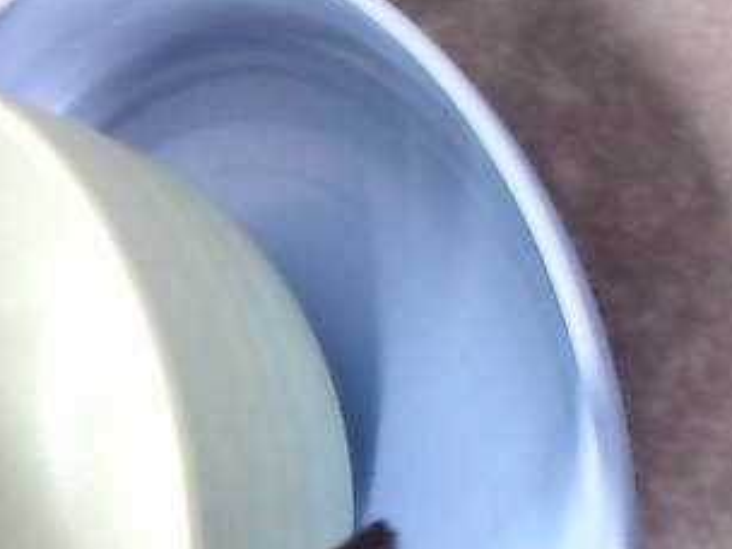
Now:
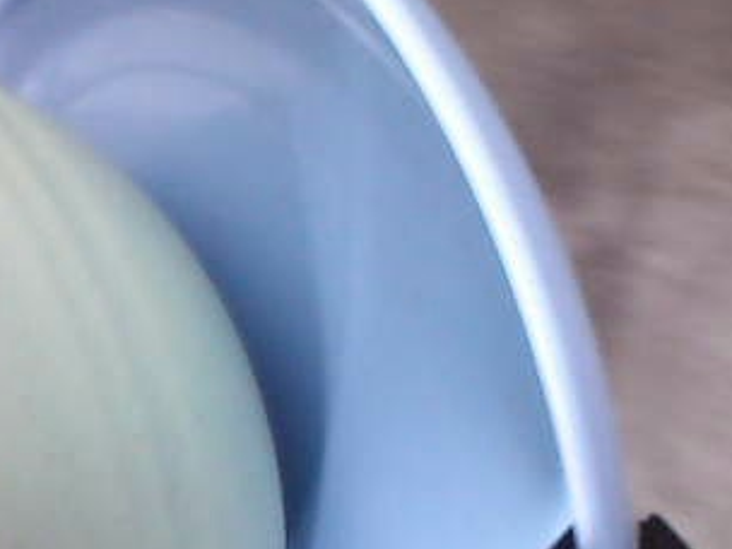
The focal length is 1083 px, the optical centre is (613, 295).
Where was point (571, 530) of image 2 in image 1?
moved
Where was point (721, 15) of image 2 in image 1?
out of view
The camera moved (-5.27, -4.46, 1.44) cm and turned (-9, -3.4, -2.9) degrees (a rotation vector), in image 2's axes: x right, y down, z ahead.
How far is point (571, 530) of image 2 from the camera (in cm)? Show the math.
Same point in image 1: it moved, so can't triangulate
Depth ≈ 11.6 cm
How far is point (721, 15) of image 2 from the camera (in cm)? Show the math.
Same point in image 1: out of view, so can't triangulate
Depth ≈ 17.5 cm
